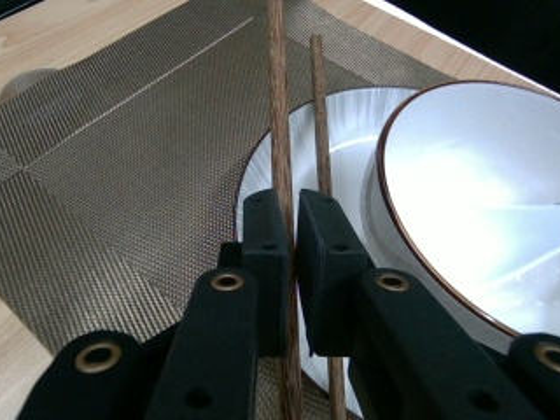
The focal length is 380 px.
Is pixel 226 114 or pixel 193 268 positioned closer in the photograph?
pixel 193 268

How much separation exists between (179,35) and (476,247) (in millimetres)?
239

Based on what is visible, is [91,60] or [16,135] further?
[91,60]

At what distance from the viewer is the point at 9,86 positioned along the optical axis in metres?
0.230

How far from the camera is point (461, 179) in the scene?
0.181m

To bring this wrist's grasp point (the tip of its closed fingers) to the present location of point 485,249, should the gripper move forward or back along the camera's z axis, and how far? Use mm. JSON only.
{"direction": "forward", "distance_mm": 54}

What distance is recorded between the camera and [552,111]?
0.554 feet

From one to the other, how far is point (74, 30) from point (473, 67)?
298 mm

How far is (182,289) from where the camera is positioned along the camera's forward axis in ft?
0.585

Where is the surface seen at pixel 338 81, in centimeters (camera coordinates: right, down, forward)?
(4.0, -9.0, 26.9)

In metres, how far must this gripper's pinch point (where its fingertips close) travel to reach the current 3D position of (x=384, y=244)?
0.040

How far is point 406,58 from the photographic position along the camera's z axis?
0.292m

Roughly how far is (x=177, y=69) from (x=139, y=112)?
0.155 ft

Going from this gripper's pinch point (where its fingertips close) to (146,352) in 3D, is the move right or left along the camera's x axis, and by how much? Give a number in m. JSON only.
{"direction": "left", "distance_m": 0.024}

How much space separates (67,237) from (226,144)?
10.2cm

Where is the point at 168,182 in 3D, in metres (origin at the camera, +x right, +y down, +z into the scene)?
(-0.062, -0.015, 0.208)

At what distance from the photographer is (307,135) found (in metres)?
0.211

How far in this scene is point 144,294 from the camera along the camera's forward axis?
0.175 meters

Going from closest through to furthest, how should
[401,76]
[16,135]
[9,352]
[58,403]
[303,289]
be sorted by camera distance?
[58,403]
[303,289]
[9,352]
[16,135]
[401,76]

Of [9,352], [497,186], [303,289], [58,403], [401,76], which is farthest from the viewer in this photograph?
[401,76]

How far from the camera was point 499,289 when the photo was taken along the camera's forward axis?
0.535 ft

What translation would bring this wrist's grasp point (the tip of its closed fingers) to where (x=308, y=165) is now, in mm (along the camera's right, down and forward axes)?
(14, -32, 99)

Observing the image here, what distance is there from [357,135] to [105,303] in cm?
16.2

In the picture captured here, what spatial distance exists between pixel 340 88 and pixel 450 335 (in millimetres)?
231

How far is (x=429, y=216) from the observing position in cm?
17.7

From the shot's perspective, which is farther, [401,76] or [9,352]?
[401,76]

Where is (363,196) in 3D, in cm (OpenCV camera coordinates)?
(3.3, -0.5, 15.4)
